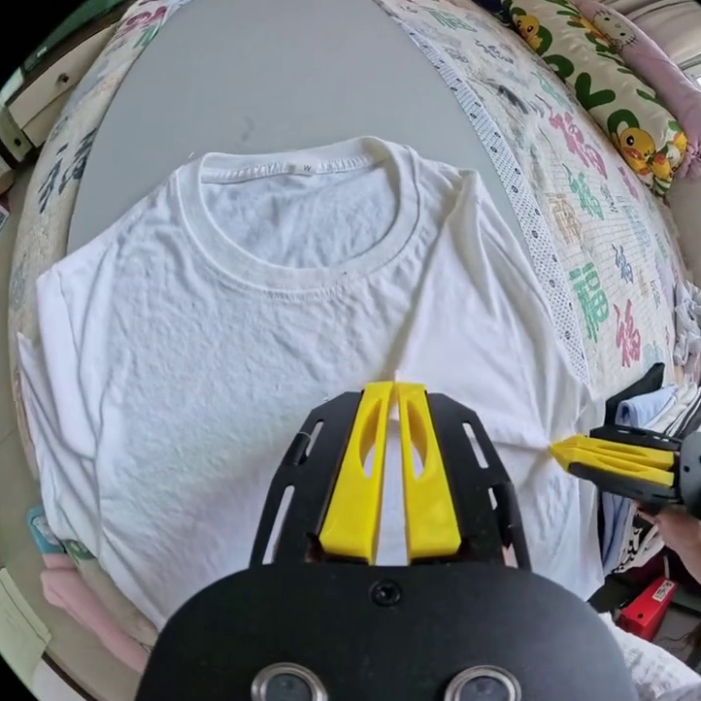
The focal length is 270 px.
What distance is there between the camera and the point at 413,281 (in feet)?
0.83

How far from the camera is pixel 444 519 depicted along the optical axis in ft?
0.19

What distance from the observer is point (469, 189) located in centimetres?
26.8

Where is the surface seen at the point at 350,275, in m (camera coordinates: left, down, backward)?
(0.001, -0.068, -0.243)

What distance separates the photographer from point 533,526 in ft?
0.82

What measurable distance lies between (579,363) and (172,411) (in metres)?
0.50

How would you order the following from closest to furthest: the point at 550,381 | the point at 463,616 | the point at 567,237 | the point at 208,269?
the point at 463,616
the point at 208,269
the point at 550,381
the point at 567,237

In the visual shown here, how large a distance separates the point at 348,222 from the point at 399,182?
80mm

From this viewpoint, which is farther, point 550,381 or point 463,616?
point 550,381

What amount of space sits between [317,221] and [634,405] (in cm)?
55.0

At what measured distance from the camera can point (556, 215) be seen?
1.129 ft

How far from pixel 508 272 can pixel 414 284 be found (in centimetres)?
12.2

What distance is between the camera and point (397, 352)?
244 mm

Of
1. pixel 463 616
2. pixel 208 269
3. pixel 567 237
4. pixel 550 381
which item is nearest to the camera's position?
pixel 463 616

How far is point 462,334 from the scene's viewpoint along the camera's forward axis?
0.843 feet

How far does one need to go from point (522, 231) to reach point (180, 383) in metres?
0.43

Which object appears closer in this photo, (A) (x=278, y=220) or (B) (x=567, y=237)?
(A) (x=278, y=220)

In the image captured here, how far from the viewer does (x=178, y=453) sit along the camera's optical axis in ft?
0.65

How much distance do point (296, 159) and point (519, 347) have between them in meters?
0.31

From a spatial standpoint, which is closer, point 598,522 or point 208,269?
point 208,269

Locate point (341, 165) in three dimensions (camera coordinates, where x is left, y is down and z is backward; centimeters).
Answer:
(1.6, -19.4, -25.3)

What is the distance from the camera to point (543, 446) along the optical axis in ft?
0.84

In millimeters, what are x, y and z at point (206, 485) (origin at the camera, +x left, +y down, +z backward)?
(128, 111, -200)
